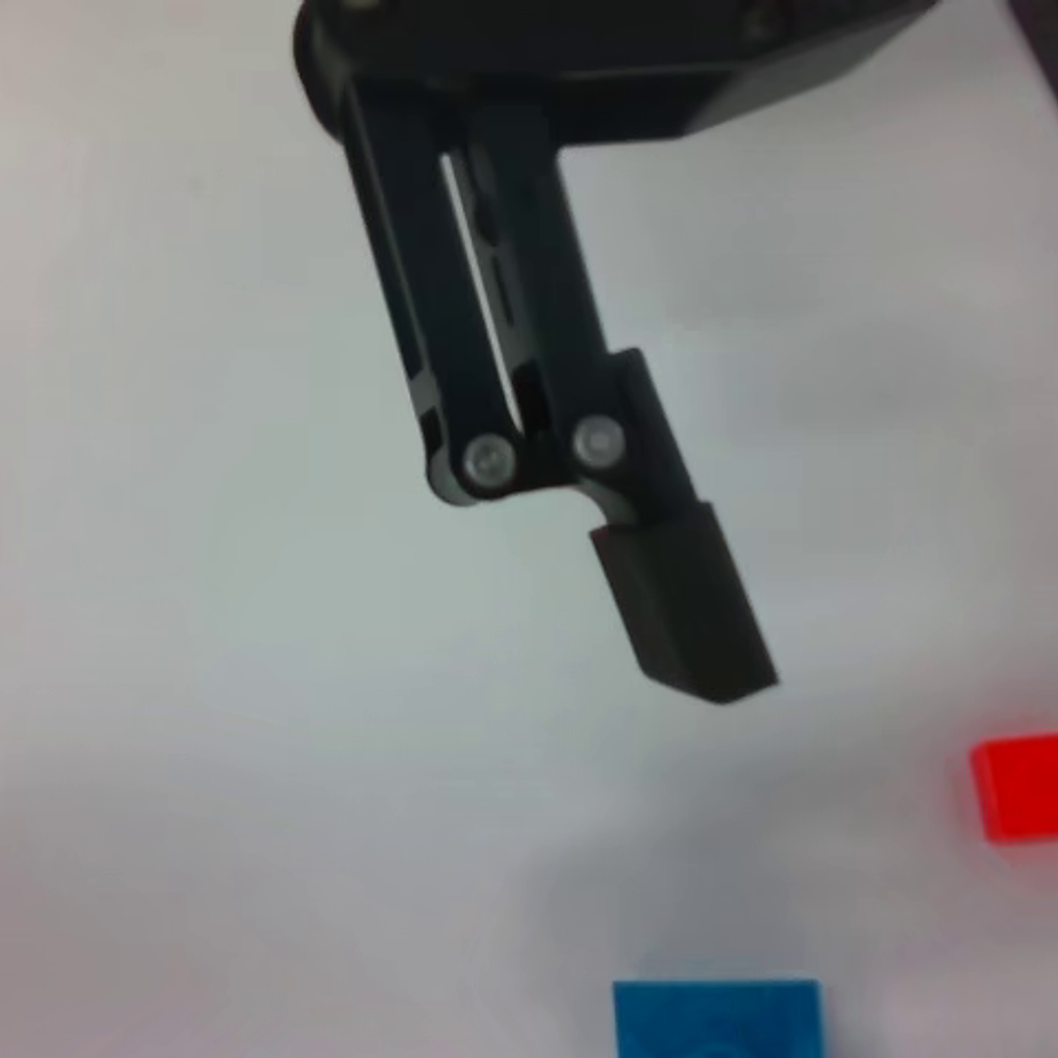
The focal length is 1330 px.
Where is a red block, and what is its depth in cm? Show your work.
Pixel: (1034, 781)
Edge pixels: (1027, 736), (1042, 838)
Apparent size = √((1042 − 1027)² + (838 − 736)²) = 103 px
True size ≈ 1.6 cm
Depth = focal length × true size / apparent size = 1330 × 1.6 / 103 = 20.7 cm
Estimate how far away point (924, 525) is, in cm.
23.5
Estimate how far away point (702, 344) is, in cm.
25.0
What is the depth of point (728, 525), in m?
0.239
